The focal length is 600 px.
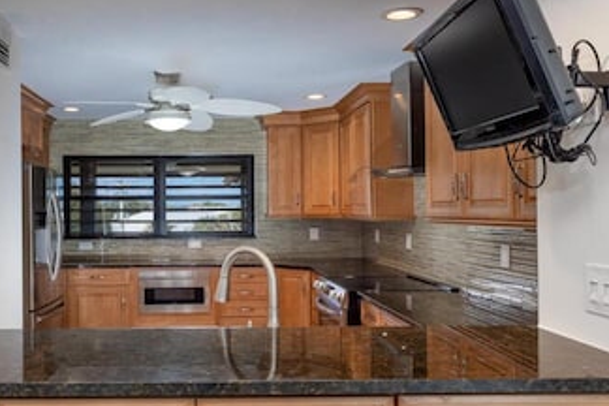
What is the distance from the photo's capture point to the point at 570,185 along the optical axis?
5.59ft

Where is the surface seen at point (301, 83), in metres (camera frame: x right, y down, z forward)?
(-0.05, -0.85, 4.46)

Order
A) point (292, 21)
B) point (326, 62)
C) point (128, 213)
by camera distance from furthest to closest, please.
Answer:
point (128, 213) > point (326, 62) > point (292, 21)

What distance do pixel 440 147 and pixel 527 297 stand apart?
0.78 meters

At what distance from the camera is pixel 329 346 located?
61.2 inches

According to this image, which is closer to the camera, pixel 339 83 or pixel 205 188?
pixel 339 83

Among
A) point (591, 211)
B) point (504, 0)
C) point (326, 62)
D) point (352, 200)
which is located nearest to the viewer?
point (504, 0)

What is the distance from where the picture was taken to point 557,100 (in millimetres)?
1357

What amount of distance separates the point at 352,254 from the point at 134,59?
3159mm

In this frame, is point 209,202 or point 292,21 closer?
point 292,21

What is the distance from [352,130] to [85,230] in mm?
2738

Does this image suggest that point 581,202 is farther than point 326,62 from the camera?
No

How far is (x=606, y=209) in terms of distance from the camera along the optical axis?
5.15 feet

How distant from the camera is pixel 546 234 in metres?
1.82

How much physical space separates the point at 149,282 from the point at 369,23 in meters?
3.00

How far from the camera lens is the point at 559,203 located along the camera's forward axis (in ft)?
5.75

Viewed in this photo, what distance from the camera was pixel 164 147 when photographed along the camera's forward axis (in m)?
5.77

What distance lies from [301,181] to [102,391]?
435 centimetres

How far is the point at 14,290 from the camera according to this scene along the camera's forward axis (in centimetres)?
279

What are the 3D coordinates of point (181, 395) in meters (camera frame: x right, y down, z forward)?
(-0.25, 0.39, 1.17)

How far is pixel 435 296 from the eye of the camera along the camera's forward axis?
344cm

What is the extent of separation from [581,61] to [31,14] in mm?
2303

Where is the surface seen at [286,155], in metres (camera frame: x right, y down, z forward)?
(-0.19, -0.42, 5.47)
